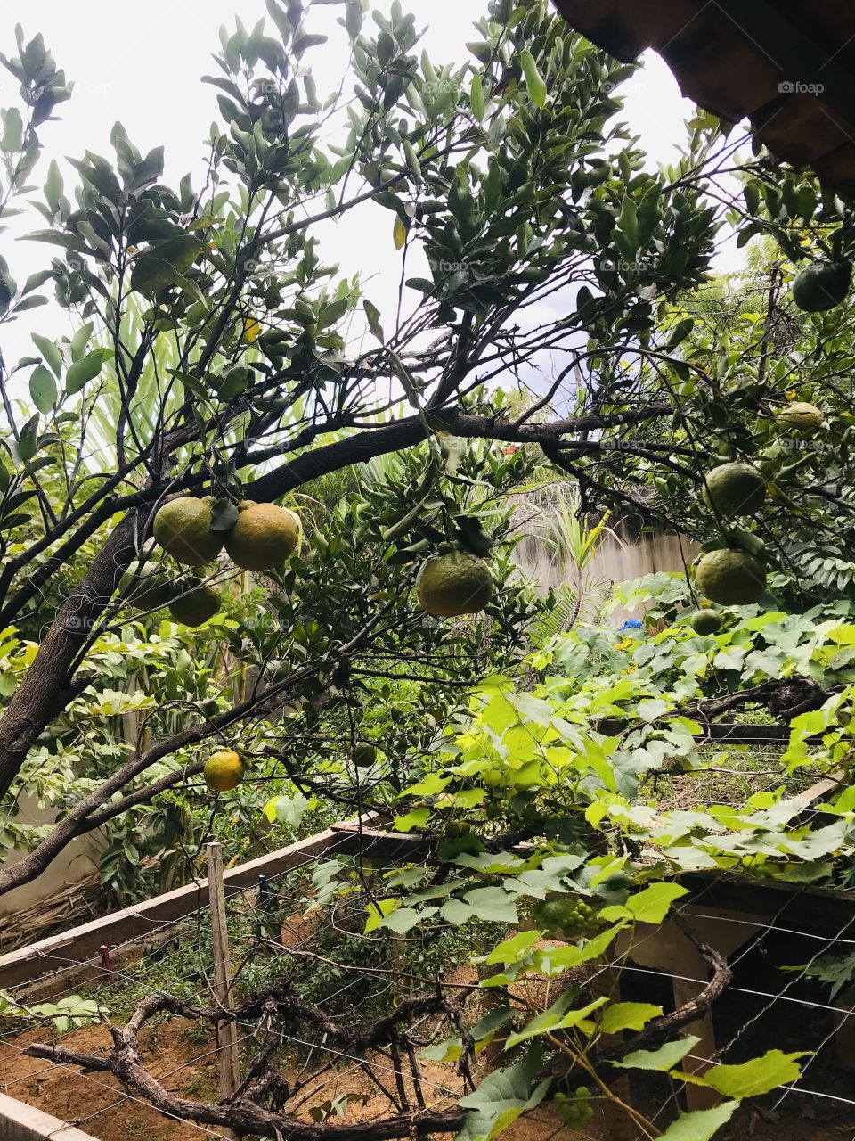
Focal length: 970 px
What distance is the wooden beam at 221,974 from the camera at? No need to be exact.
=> 3.4 m
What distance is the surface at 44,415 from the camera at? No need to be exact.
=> 2.2 m
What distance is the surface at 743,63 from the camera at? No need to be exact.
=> 2.0 m
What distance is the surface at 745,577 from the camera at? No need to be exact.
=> 2.4 m
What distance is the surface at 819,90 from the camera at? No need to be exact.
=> 2.0 m
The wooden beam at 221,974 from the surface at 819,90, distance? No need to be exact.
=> 3.2 m
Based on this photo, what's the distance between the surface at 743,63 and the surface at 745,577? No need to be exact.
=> 1.1 m
